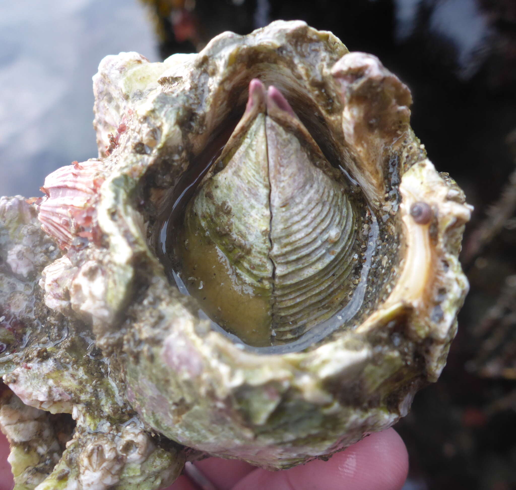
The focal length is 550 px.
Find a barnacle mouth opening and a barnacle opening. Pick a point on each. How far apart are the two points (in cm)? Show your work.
Barnacle mouth opening: pixel (217, 254), depth ≈ 9.4 cm
Barnacle opening: pixel (253, 303), depth ≈ 9.2 cm
Difference across the image ≈ 1.0 cm
Depth difference = 9.4 − 9.2 = 0.2 cm
Distance = √(difference across the image² + depth difference²) = √(1.0² + 0.2²) = 1.0 cm
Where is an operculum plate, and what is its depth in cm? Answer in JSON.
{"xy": [269, 229], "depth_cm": 8.9}
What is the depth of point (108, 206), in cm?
7.8
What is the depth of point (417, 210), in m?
0.079
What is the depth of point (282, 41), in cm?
8.5
